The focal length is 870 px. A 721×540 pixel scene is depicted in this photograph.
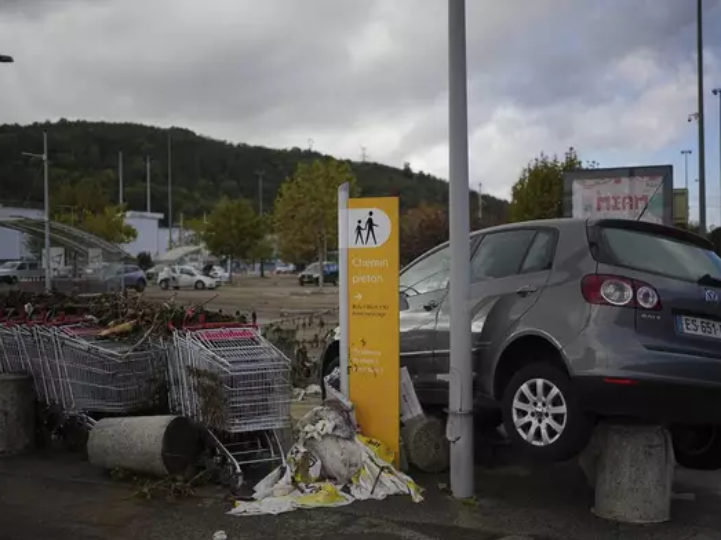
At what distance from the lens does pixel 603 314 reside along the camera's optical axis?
19.4 ft

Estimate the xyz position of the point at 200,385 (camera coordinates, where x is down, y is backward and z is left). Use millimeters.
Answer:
(919, -6941, 1276)

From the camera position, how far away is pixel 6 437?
312 inches

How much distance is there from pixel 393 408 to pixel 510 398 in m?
1.04

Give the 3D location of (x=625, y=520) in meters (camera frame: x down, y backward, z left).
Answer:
(1.68, -5.89, -1.77)

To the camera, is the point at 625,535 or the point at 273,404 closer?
the point at 625,535

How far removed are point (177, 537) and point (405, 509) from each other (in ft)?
5.35

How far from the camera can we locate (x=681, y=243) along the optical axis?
6.63 meters

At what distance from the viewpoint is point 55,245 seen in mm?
41873

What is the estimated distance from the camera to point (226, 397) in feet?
22.1

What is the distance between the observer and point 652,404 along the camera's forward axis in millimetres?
5750

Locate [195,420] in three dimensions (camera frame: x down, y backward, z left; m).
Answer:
(1.22, -7.01, 1.33)

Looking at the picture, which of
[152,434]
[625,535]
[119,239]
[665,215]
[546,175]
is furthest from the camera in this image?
[119,239]

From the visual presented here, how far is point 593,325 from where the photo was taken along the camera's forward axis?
5935mm

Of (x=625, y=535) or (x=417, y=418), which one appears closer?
(x=625, y=535)

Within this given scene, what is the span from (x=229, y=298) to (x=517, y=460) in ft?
106

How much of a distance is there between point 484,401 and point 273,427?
5.50 feet

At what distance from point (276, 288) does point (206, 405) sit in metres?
49.2

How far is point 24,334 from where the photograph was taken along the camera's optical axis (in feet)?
27.0

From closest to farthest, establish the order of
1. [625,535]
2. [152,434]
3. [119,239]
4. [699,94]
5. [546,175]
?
[625,535], [152,434], [699,94], [546,175], [119,239]

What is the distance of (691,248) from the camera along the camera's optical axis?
6.64 m

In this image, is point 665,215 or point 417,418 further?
point 665,215

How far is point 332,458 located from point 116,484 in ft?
5.79
